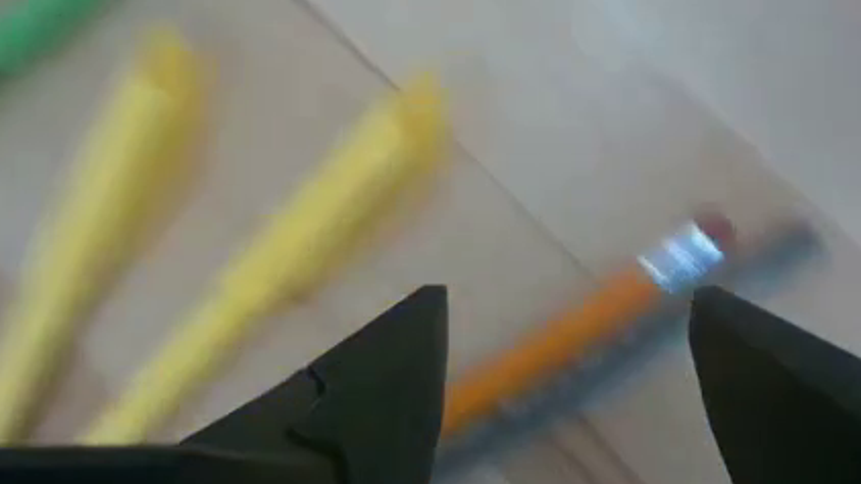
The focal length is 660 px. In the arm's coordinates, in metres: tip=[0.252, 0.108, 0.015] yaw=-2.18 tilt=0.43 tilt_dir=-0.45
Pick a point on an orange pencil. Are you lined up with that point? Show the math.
Orange pencil: pixel (672, 266)
Spot straight below the gripper: (567, 296)
Error right in the image ≈ 0.023 m
Error up in the image ≈ 0.007 m
Image right, in the arm's axes = (cos(yaw), sin(yaw)) = (cos(-2.18), sin(-2.18)) = (-0.572, -0.820)
Image up, in the arm's axes = (-sin(yaw), cos(yaw)) = (0.820, -0.572)
Move = error right × image right + error up × image up = 0.023 × (-0.572, -0.820) + 0.007 × (0.820, -0.572) = (-0.007, -0.023) m
New position = tip + move = (0.252, 0.108) + (-0.007, -0.023) = (0.245, 0.085) m
Distance to move = √((-0.007)² + (-0.023)²) = 0.024 m
Lined up (within 0.02 m)? 0.024 ≥ 0.02, so no
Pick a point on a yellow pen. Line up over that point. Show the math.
Yellow pen: pixel (390, 150)
Spot straight below the gripper: (567, 296)
Error right in the image ≈ -0.038 m
Error up in the image ≈ 0.032 m
Image right, in the arm's axes = (cos(yaw), sin(yaw)) = (cos(-2.18), sin(-2.18)) = (-0.572, -0.820)
Image up, in the arm's axes = (-sin(yaw), cos(yaw)) = (0.820, -0.572)
Move = error right × image right + error up × image up = -0.038 × (-0.572, -0.820) + 0.032 × (0.820, -0.572) = (0.048, 0.013) m
New position = tip + move = (0.252, 0.108) + (0.048, 0.013) = (0.300, 0.121) m
Distance to move = √(0.048² + 0.013²) = 0.050 m
Lined up to begin with (within 0.02 m)? 0.050 ≥ 0.02, so no
